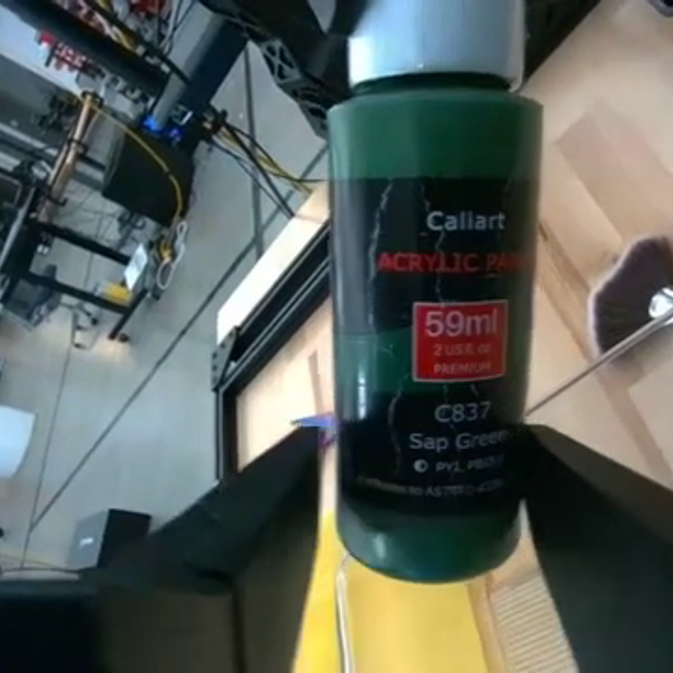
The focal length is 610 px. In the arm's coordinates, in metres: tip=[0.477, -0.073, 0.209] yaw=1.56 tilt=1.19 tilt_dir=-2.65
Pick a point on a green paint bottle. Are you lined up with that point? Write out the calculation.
Green paint bottle: pixel (432, 281)
Spot straight below the gripper: (424, 447)
Gap right in the picture ≈ 0.027 m
Gap up in the picture ≈ 0.008 m
Picture right, in the arm's axes = (cos(yaw), sin(yaw)) = (cos(1.56), sin(1.56)) = (0.011, 1.000)
Picture up, in the arm's axes = (-sin(yaw), cos(yaw)) = (-1.000, 0.011)
Move = gap right * picture right + gap up * picture up = 0.027 * (0.011, 1.000) + 0.008 * (-1.000, 0.011) = (-0.008, 0.027) m
New position = tip + move = (0.477, -0.073) + (-0.008, 0.027) = (0.469, -0.046) m
Length of the move = sqrt((-0.008)^2 + 0.027^2) = 0.028 m
Lined up (within 0.02 m)? 0.028 >= 0.02, so no
